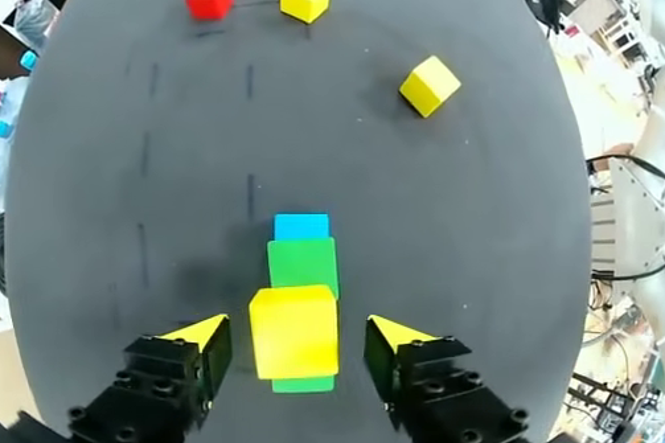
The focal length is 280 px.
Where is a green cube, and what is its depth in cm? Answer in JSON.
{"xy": [300, 262], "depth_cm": 12.2}
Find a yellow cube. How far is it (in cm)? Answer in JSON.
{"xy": [294, 318], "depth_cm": 9.2}
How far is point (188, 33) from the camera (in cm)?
19.5
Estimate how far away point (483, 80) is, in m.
0.196
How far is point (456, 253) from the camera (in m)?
0.183
